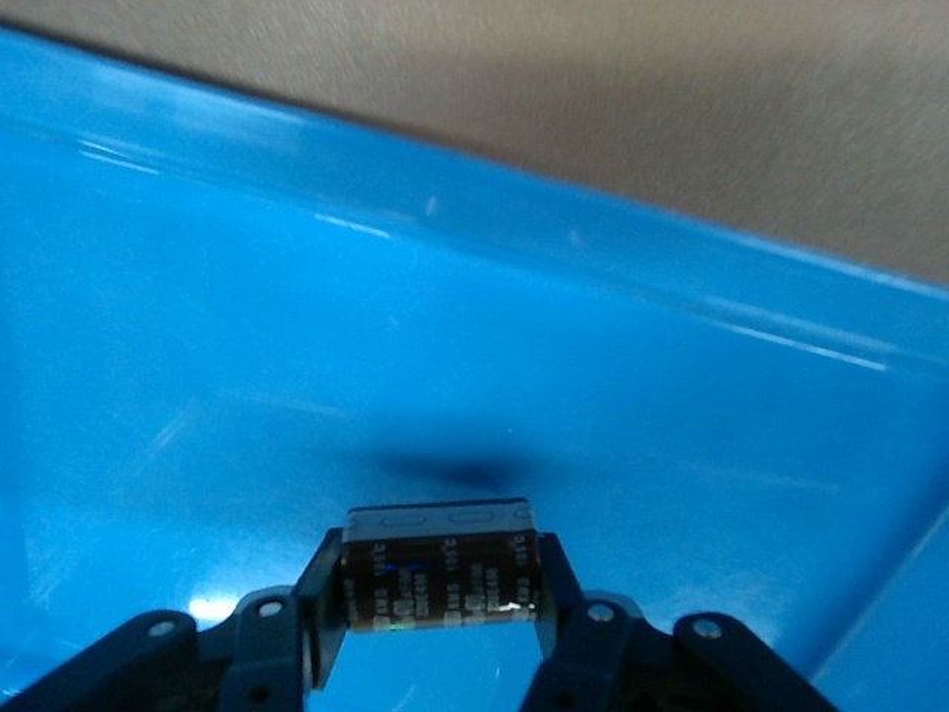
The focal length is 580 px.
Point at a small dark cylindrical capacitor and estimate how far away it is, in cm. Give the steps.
Location: (455, 562)
Edge pixels: (341, 571), (538, 559)
Size in the image = sqrt((538 - 341)^2 + (571 - 559)^2) = 197 px
Real size: about 4.7 cm
Distance = focal length * real size / size in the image = 580 * 4.7 / 197 = 13.8 cm
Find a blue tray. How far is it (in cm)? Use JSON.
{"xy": [282, 318], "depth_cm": 14.7}
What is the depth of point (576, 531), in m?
0.171
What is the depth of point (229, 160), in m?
0.124
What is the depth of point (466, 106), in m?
0.123
